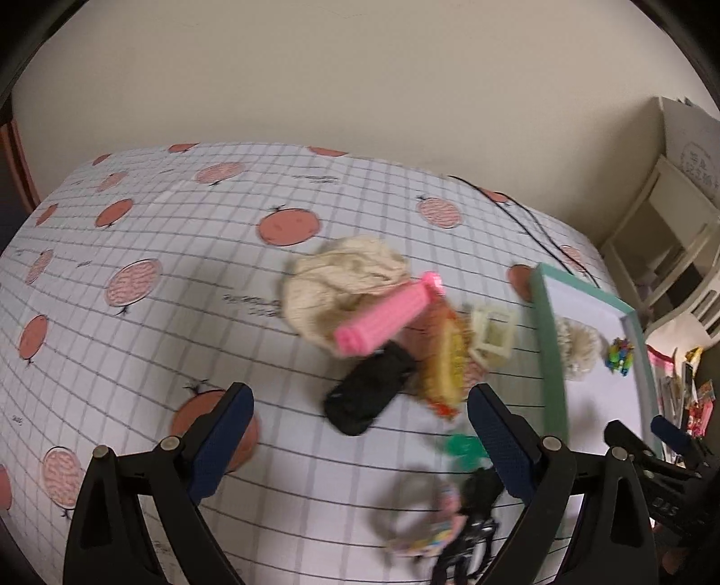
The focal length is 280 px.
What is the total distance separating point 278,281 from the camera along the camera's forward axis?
241 millimetres

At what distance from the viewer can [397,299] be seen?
0.631ft

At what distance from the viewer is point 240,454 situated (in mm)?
155

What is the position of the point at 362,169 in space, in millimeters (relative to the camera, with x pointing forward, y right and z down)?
(379, 6, -210)

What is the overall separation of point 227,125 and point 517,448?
58.9cm

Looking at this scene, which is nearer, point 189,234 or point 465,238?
point 189,234

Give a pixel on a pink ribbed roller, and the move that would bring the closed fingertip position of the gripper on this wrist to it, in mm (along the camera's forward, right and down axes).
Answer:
(383, 317), offset (46, 16, -30)

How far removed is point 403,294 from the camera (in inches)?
7.86

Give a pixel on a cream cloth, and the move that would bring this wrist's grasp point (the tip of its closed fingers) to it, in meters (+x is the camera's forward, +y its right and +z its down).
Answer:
[342,278], offset (0.077, -0.012, -0.058)

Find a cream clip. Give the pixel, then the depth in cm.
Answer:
[493,335], 21.3 cm

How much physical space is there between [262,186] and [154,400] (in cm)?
28.4

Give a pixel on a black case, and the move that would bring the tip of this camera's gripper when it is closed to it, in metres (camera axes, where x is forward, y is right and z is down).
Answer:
(369,396), offset (0.040, 0.007, 0.021)

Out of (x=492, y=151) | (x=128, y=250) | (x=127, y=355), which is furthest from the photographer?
(x=492, y=151)

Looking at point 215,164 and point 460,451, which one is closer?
point 460,451

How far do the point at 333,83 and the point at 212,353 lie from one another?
43.2 centimetres

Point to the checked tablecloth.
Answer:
(149, 242)

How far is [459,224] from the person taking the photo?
1.104ft

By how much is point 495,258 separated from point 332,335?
23.3cm

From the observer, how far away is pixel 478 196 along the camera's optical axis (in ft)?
1.296

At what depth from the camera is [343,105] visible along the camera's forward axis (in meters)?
0.367

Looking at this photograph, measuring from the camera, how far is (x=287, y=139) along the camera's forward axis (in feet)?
1.383

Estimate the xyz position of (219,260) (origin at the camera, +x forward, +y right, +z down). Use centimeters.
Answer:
(24.4, -13.6, -4.8)
